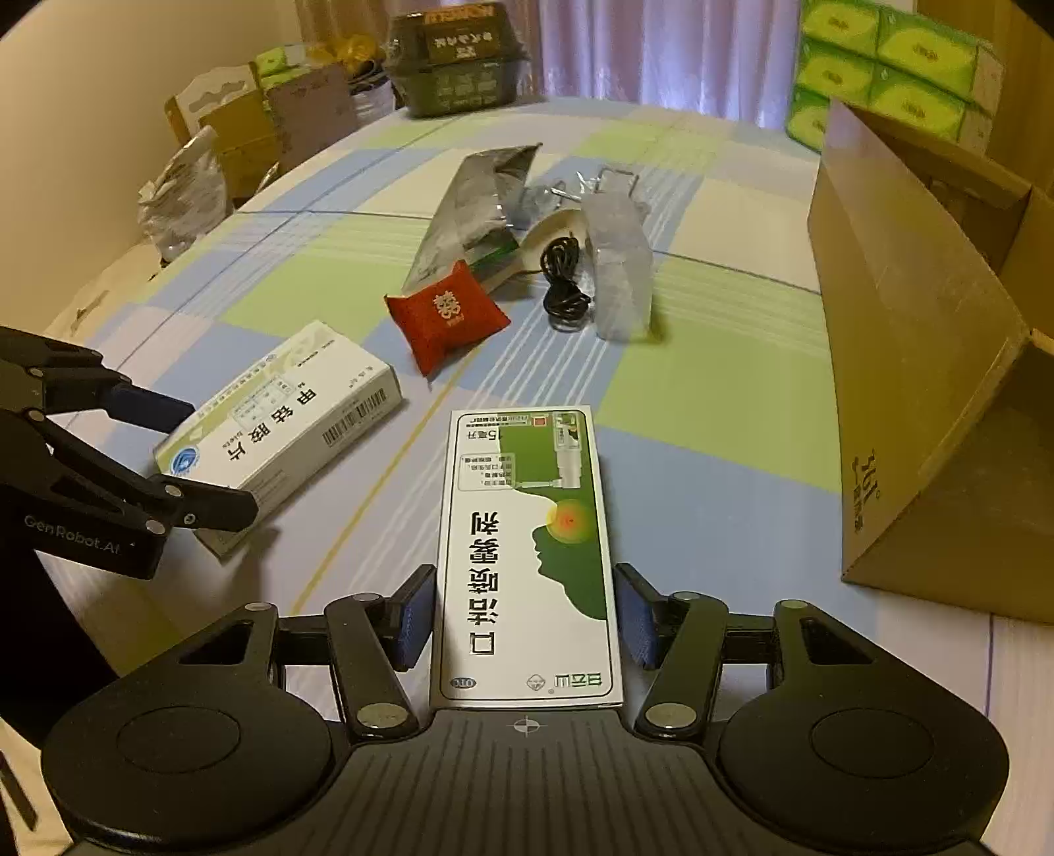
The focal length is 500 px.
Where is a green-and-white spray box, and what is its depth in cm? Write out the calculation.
Position in the image: (527, 560)
Edge pixels: (437, 560), (609, 556)
Size in pixels = √((609 - 437)² + (560 - 556)²) = 172 px
Actual size ≈ 4.7 cm
Depth = focal length × actual size / size in pixels = 500 × 4.7 / 172 = 13.7 cm
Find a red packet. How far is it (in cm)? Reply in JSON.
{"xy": [448, 316], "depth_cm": 25.3}
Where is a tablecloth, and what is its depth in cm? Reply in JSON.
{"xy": [712, 394], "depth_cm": 23.7}
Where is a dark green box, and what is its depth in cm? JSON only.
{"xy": [455, 59], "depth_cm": 50.9}
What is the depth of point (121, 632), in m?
0.170
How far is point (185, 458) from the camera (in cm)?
19.6
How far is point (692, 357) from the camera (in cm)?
25.4
